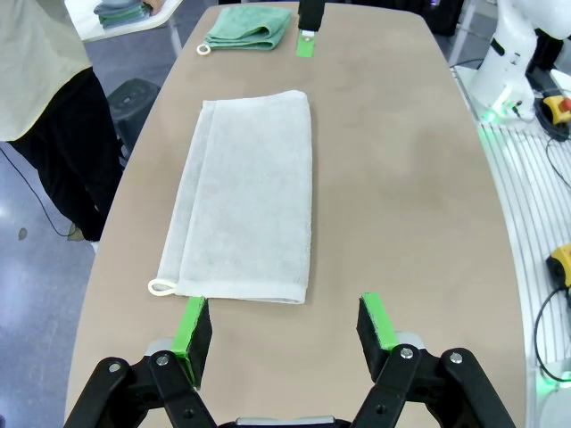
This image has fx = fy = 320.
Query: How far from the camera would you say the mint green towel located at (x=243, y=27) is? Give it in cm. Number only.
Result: 63.6
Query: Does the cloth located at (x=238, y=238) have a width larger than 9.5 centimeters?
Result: yes
